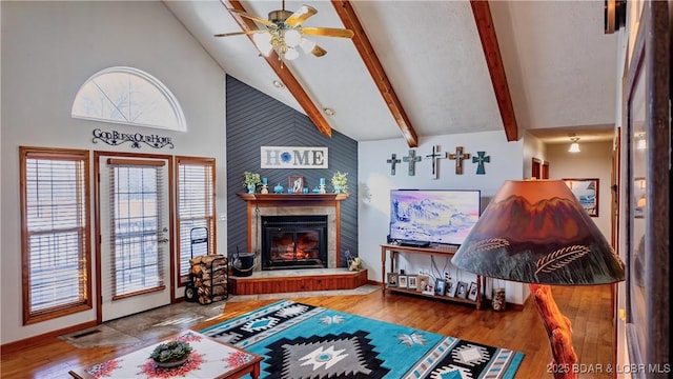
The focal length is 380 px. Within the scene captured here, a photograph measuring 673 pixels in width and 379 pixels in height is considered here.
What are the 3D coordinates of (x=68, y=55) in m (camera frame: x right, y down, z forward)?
(-3.07, -1.54, 4.41)

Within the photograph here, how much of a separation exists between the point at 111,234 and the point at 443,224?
4463mm

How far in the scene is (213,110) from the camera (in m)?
6.01

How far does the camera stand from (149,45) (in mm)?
5195

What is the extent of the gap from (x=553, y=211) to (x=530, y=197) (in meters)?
0.08

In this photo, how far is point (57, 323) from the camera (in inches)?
171

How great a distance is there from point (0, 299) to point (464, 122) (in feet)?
19.0

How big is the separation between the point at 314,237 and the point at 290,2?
150 inches

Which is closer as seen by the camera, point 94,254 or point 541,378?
point 541,378

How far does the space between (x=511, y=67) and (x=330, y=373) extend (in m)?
3.72

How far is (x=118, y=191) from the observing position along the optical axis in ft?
16.2

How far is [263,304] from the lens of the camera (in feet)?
18.0

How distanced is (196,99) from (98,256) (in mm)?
2550

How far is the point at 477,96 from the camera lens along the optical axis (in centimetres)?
482

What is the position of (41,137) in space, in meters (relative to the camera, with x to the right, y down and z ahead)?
(-3.21, -0.57, 4.18)

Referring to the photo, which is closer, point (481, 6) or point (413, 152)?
point (481, 6)

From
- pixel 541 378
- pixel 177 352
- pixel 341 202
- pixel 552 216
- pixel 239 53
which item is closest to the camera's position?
pixel 552 216

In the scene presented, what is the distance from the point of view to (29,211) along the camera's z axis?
412cm

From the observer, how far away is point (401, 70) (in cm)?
477

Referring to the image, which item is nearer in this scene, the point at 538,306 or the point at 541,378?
the point at 538,306

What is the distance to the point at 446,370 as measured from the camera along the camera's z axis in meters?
3.56

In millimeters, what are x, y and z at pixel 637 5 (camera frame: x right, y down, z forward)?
(847, -516, 1079)

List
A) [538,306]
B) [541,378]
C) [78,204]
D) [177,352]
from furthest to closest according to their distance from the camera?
[78,204] > [541,378] > [177,352] > [538,306]
